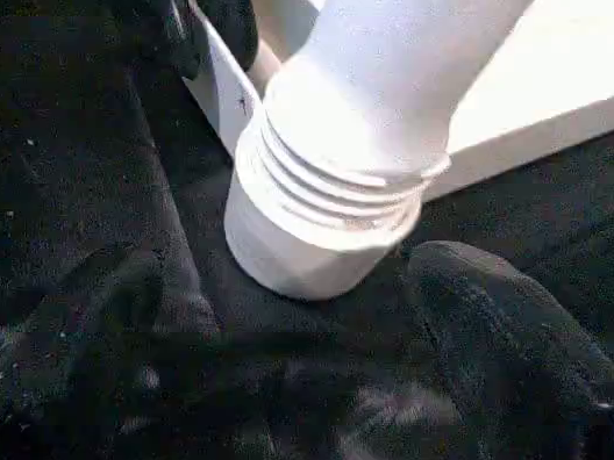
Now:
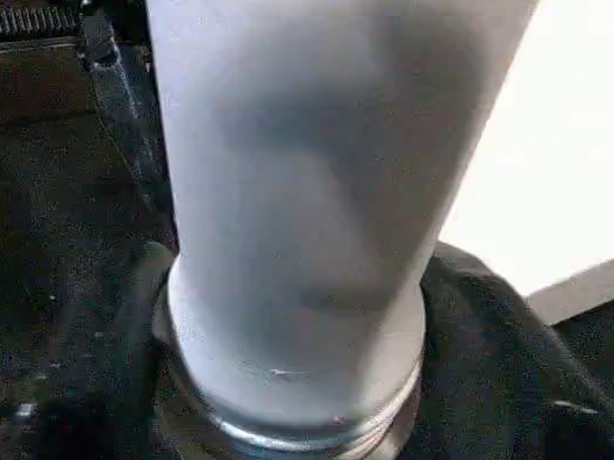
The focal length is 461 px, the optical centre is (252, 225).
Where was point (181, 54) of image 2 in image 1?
out of view
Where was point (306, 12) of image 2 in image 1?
out of view
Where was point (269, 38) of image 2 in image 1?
out of view
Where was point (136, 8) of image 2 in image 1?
out of view
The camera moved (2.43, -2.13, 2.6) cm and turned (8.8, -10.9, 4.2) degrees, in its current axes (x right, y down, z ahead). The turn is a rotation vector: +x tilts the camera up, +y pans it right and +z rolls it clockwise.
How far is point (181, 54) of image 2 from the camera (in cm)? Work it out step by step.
In image 1: out of view, so can't triangulate
Estimated depth: about 4.7 cm
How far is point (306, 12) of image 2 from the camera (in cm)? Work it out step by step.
In image 1: out of view, so can't triangulate
Estimated depth: about 3.9 cm
